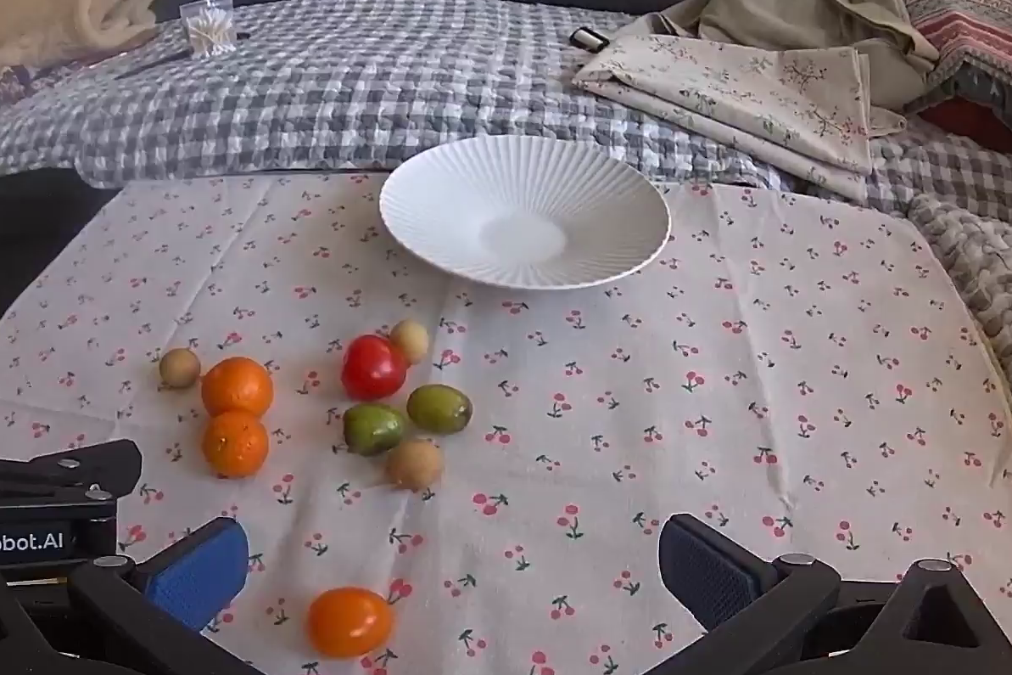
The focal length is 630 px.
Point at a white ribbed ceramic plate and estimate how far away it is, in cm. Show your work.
Location: (494, 210)
Endpoints: (380, 212), (668, 212)
Size in pixels = 668 - 380 = 288 px
Real size ~ 19.5 cm
Depth = focal length * real size / size in pixels = 630 * 19.5 / 288 = 42.7 cm
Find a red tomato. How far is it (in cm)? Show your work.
Location: (371, 370)
Endpoints: (342, 368), (406, 368)
Size in pixels = 406 - 342 = 64 px
Real size ~ 3.7 cm
Depth = focal length * real size / size in pixels = 630 * 3.7 / 64 = 36.4 cm
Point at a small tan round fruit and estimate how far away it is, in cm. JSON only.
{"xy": [178, 367], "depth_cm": 38.9}
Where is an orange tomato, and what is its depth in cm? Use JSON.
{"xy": [239, 382], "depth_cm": 34.3}
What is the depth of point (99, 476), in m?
0.168
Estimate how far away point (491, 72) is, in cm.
55.5
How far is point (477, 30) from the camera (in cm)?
63.7
